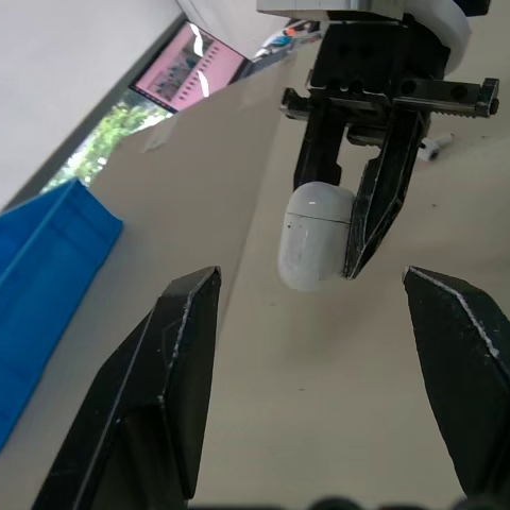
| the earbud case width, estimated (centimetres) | 3.0 |
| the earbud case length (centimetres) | 5.0 |
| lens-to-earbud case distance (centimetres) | 18.7 |
